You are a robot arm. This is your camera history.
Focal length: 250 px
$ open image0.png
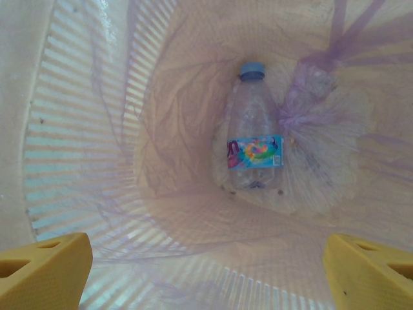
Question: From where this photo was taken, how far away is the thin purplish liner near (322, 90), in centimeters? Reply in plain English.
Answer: The thin purplish liner near (322, 90) sits 34.3 cm from the camera.

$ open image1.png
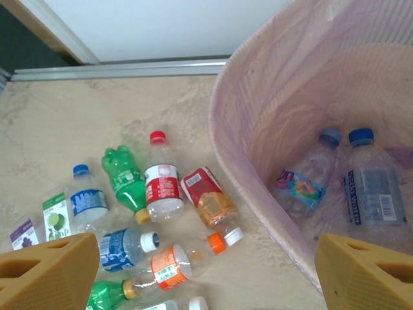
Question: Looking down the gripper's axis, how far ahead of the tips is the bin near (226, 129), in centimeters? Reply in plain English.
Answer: Counting only the direction the gripper points, the bin near (226, 129) is ahead of the jaw tips by 10.8 cm.

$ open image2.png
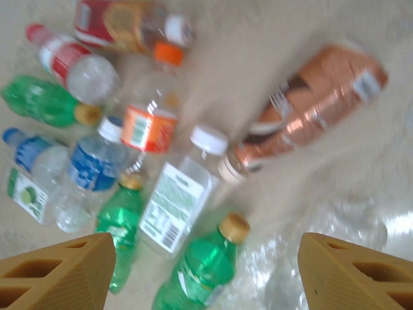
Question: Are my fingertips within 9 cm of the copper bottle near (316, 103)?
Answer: No

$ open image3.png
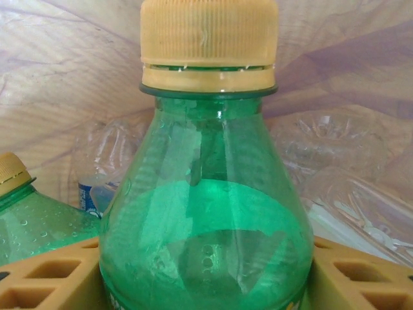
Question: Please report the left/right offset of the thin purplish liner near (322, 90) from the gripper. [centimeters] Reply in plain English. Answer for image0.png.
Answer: The arm's lateral step to align the jaws with the thin purplish liner near (322, 90) is 15.5 cm to the right.

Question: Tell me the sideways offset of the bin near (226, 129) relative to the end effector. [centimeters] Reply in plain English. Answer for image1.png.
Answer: I need to move sideways to line up with the bin near (226, 129), and the move is 1.4 cm to the right.

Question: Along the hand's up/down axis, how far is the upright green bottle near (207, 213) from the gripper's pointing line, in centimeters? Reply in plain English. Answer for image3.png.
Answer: In the end effector frame, the vertical misalignment between the approach axis and the upright green bottle near (207, 213) is 3.2 cm up.

